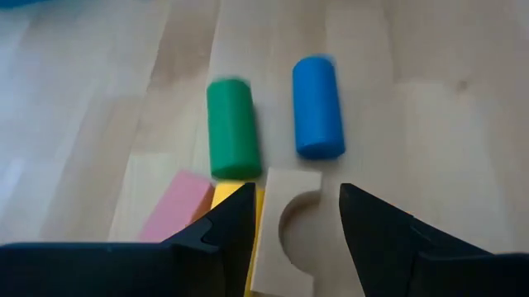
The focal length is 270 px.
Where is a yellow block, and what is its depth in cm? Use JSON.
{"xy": [226, 186], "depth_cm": 14.3}
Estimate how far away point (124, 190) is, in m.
0.178
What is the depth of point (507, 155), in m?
0.160
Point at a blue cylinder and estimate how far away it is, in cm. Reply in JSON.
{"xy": [320, 143], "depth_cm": 14.8}
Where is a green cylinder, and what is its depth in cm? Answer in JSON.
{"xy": [234, 144], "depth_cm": 14.9}
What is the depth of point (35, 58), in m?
0.238
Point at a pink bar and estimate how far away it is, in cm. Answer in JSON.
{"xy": [184, 203], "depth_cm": 15.3}
